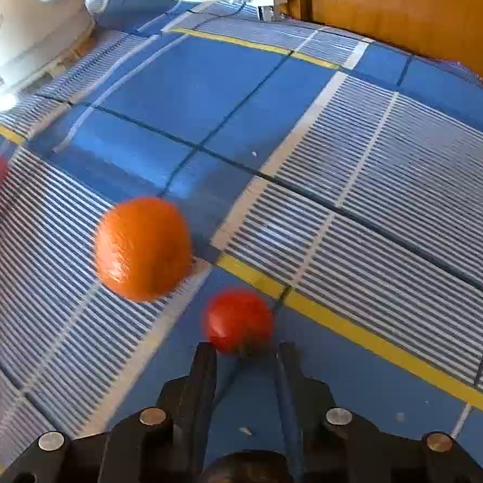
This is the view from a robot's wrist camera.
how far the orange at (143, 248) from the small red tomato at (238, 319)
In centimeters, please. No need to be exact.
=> 4
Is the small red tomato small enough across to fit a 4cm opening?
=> yes
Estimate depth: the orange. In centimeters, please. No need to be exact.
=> 11
